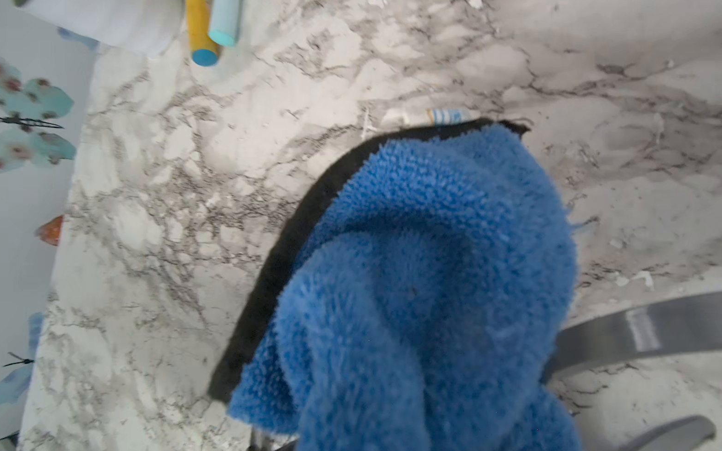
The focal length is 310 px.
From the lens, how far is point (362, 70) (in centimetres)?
25.1

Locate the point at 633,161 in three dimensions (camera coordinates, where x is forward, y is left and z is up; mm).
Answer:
(158, -148, 33)

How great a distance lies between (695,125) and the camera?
146 millimetres

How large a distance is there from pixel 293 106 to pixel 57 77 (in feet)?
1.61

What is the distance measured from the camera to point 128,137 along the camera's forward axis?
0.42 meters

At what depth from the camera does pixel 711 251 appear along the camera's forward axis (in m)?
0.14

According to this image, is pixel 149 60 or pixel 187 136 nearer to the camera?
pixel 187 136

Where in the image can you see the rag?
(435, 297)

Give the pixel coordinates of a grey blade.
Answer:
[699, 320]

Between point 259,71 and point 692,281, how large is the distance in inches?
14.07

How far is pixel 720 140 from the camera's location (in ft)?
0.46

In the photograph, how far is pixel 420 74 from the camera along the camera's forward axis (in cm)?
22.4

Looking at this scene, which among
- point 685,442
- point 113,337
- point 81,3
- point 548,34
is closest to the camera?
point 685,442

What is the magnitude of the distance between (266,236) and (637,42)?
29.2 cm

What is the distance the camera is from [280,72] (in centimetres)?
29.7

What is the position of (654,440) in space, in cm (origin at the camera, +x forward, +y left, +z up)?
(14.7, -14.5, -9.9)

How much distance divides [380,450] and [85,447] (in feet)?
1.76

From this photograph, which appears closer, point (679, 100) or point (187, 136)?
point (679, 100)

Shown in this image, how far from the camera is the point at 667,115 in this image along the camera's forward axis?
0.15 meters
